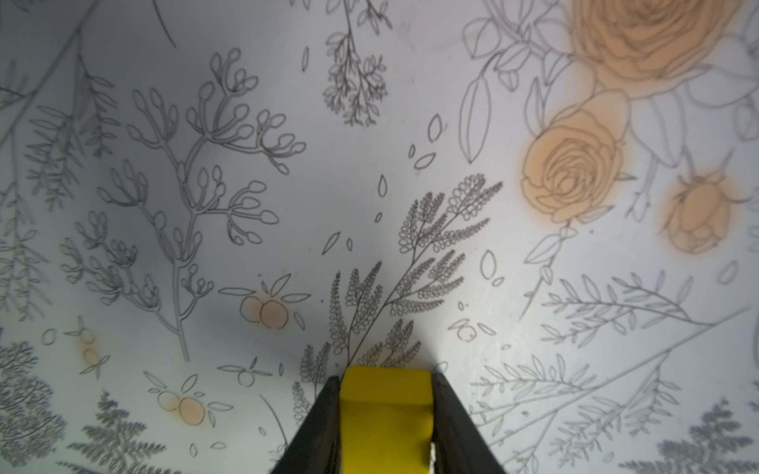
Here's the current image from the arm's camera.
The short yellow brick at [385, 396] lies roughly 0.013 metres from the fingertips.
